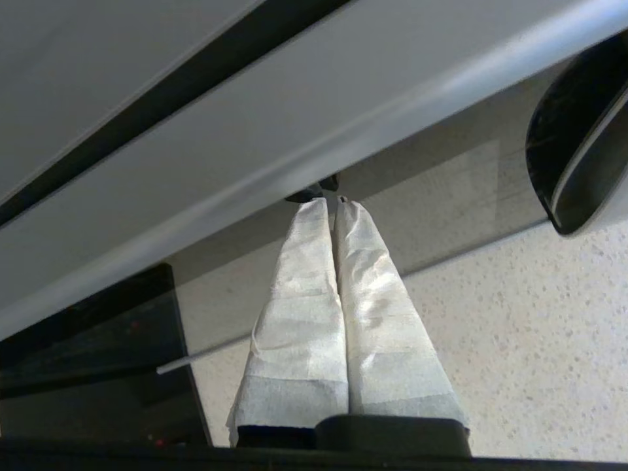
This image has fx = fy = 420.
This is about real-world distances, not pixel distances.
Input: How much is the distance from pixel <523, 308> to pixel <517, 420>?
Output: approximately 82 mm
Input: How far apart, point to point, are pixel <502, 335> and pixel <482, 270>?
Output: approximately 51 mm
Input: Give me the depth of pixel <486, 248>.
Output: approximately 339 mm
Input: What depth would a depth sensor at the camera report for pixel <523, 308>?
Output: approximately 325 mm
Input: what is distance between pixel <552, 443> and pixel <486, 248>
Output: approximately 146 mm
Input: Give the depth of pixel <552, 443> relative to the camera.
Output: approximately 305 mm
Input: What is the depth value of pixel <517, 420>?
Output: approximately 315 mm
